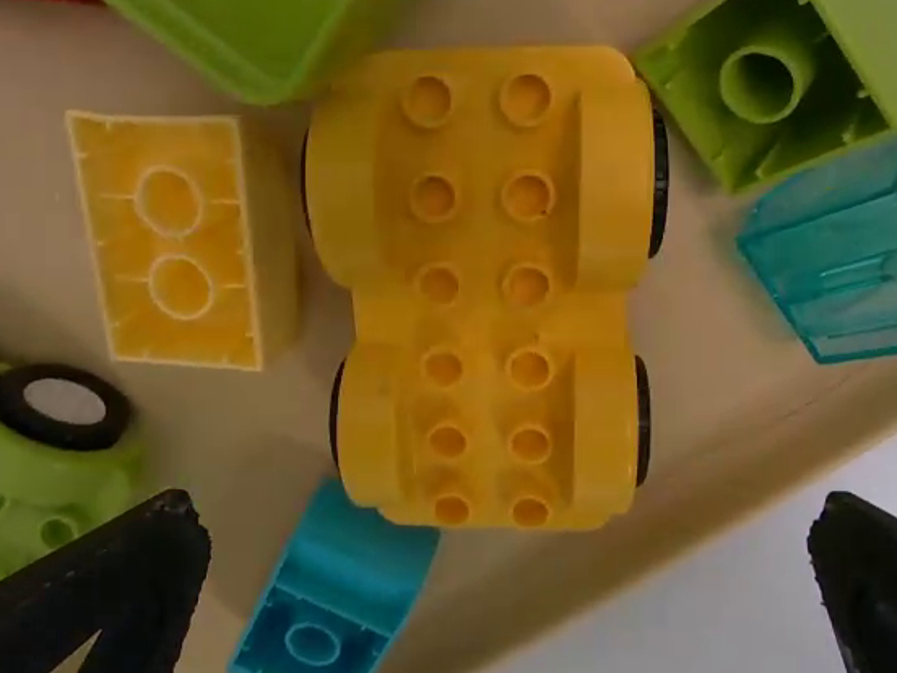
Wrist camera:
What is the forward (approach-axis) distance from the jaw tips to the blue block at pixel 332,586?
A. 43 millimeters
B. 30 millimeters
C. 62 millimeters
B
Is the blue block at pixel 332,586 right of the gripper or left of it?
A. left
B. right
A
